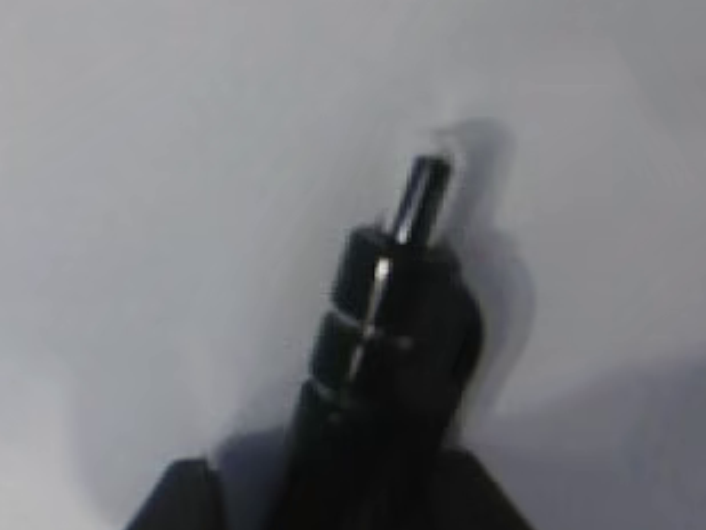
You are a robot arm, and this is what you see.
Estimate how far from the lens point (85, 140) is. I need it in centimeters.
11.6 centimeters

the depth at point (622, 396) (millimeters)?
117 millimeters

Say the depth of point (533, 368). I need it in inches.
4.6 inches

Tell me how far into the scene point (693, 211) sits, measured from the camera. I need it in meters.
0.112 meters

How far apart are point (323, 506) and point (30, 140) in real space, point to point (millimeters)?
48 millimeters

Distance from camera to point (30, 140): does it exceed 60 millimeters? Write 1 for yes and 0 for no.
1

